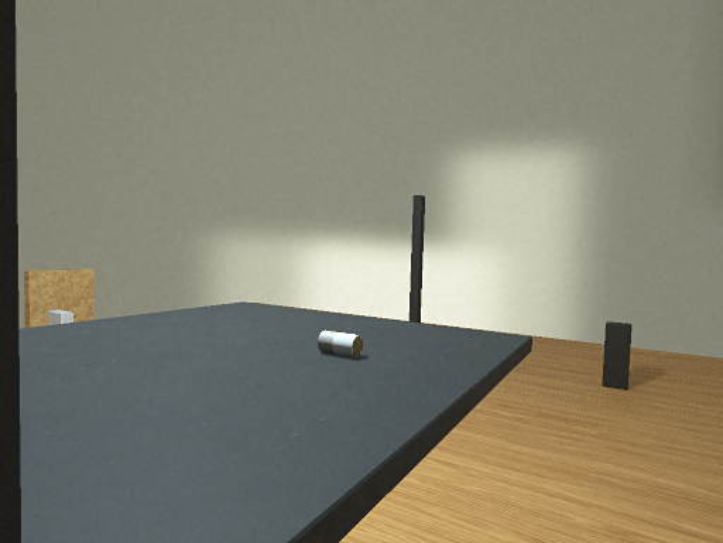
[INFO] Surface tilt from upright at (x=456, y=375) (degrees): 90
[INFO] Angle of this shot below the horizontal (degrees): 3
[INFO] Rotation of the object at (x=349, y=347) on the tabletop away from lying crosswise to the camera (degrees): 30
